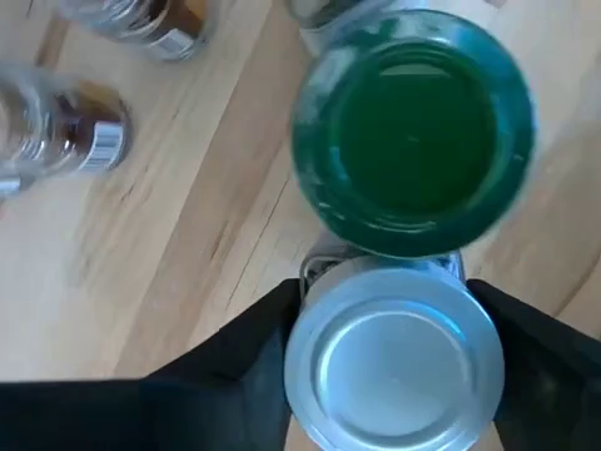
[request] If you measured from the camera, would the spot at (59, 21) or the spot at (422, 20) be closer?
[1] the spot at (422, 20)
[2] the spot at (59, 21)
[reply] 1
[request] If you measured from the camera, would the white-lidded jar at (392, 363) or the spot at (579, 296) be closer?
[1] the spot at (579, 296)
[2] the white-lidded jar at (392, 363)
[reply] 2
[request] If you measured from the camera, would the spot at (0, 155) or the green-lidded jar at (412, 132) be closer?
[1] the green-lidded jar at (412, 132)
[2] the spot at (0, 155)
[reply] 1
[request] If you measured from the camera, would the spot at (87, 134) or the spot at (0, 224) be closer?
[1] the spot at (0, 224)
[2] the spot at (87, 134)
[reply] 2
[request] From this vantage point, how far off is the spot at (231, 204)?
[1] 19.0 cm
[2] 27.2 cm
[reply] 1
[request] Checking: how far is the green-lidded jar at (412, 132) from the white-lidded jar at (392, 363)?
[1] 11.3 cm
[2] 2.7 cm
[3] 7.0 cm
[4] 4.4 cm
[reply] 4
